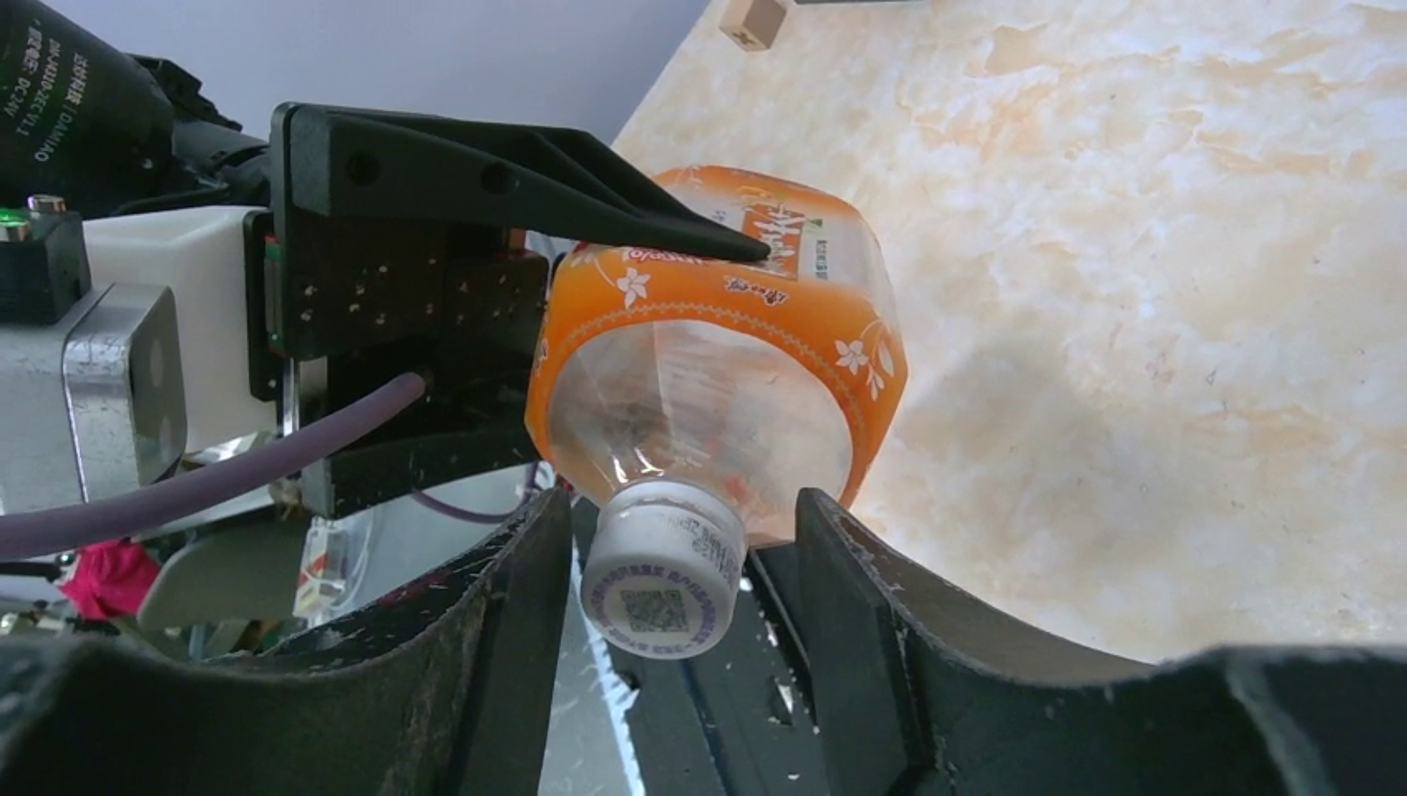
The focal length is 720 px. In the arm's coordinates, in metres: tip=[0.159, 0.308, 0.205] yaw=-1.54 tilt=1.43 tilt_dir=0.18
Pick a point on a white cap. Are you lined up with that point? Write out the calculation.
White cap: pixel (661, 572)
Where the gripper would land if it went straight down: (684, 501)
Error right in the picture ≈ 0.007 m (as if seen from straight overhead; perspective puts the point's pixel left of the landing spot)
Error up in the picture ≈ -0.019 m
Picture right, in the arm's axes = (cos(yaw), sin(yaw)) = (cos(-1.54), sin(-1.54)) = (0.031, -1.000)
Picture up, in the arm's axes = (-sin(yaw), cos(yaw)) = (1.000, 0.031)
Move = error right × picture right + error up × picture up = 0.007 × (0.031, -1.000) + (-0.019) × (1.000, 0.031) = (-0.019, -0.008) m
New position = tip + move = (0.159, 0.308) + (-0.019, -0.008) = (0.140, 0.300) m
Distance to move = √((-0.019)² + (-0.008)²) = 0.021 m
Lined up (within 0.02 m)? 0.021 ≥ 0.02, so no
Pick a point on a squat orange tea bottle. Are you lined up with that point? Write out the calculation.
Squat orange tea bottle: pixel (720, 373)
Where the gripper would land if it went straight down: (684, 501)
Error right in the picture ≈ 0.004 m
Error up in the picture ≈ 0.032 m
Picture right, in the arm's axes = (cos(yaw), sin(yaw)) = (cos(-1.54), sin(-1.54)) = (0.031, -1.000)
Picture up, in the arm's axes = (-sin(yaw), cos(yaw)) = (1.000, 0.031)
Move = error right × picture right + error up × picture up = 0.004 × (0.031, -1.000) + 0.032 × (1.000, 0.031) = (0.032, -0.003) m
New position = tip + move = (0.159, 0.308) + (0.032, -0.003) = (0.191, 0.305) m
Distance to move = √(0.032² + (-0.003)²) = 0.032 m
Lined up (within 0.02 m)? 0.032 ≥ 0.02, so no
